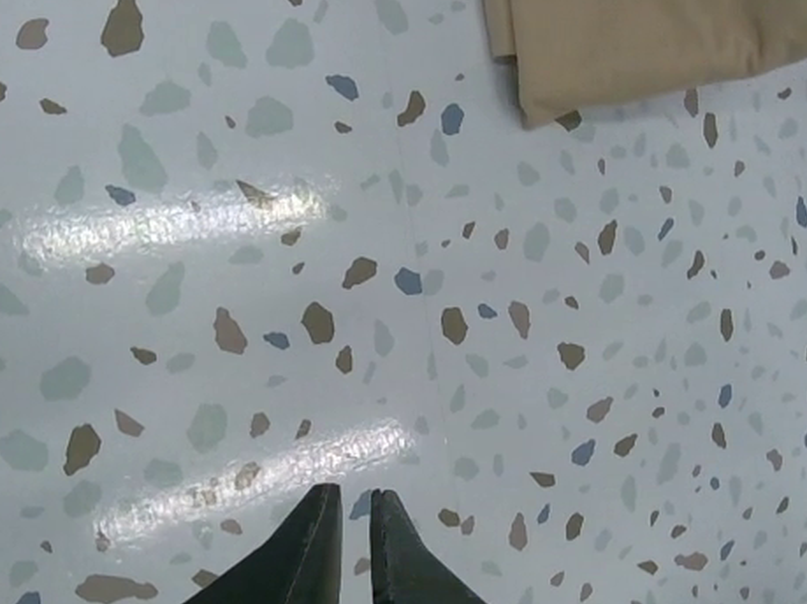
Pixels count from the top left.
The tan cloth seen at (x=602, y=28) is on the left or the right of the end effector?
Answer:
Right.
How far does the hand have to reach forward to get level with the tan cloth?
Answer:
274 mm.
